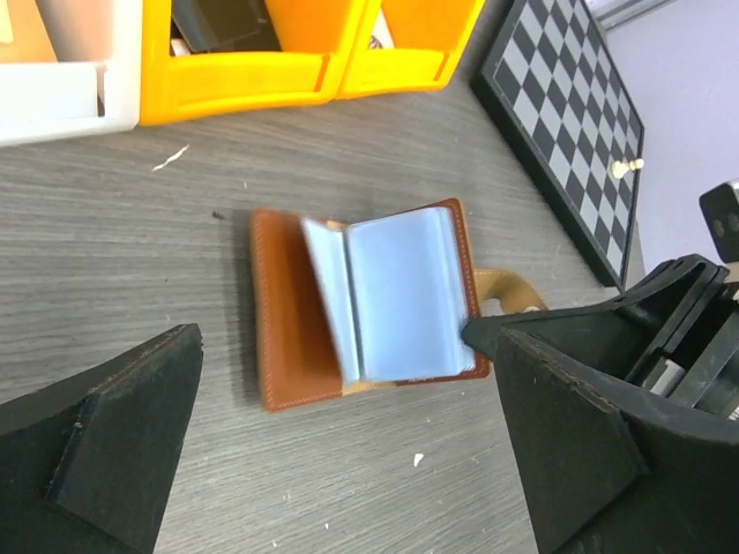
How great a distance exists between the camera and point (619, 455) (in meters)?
0.08

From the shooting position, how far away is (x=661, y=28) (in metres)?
0.73

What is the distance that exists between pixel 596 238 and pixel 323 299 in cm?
39.4

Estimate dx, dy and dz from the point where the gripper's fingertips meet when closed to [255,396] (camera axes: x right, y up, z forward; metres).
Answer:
(-0.052, -0.044, 0.110)

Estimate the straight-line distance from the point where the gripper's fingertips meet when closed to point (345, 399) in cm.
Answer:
16.1

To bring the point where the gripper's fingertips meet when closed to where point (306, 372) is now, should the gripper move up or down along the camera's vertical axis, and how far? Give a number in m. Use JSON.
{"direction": "down", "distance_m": 0.034}

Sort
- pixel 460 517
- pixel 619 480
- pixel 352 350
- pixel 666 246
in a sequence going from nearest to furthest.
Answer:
pixel 619 480 < pixel 352 350 < pixel 460 517 < pixel 666 246

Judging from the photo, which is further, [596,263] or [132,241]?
[596,263]

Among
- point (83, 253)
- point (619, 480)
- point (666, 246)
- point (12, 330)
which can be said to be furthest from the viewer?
point (666, 246)

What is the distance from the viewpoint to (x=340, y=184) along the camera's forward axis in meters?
0.33

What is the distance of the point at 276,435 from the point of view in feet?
0.87

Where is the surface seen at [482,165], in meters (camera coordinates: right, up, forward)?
(0.100, 0.100, 0.449)

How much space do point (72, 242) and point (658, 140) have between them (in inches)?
30.49

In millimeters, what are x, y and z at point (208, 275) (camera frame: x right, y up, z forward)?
(-82, 1, 251)

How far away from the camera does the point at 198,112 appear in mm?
225

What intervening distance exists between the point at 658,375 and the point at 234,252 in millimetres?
215

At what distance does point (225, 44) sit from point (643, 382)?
10.57 inches

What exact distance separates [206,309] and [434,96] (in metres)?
0.27

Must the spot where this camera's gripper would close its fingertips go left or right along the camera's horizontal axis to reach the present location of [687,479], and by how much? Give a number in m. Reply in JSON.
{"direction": "right", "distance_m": 0.049}

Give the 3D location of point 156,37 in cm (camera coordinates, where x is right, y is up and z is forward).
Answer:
(-8.2, 9.2, 18.7)

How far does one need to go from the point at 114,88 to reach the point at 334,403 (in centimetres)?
19.7

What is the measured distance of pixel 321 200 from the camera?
31.1 centimetres

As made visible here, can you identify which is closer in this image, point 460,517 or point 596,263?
point 460,517

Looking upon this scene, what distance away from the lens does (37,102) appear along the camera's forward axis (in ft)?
0.57

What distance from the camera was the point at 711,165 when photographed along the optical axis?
2.240ft

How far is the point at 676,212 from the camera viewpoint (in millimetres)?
708

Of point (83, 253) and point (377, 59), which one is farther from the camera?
point (377, 59)
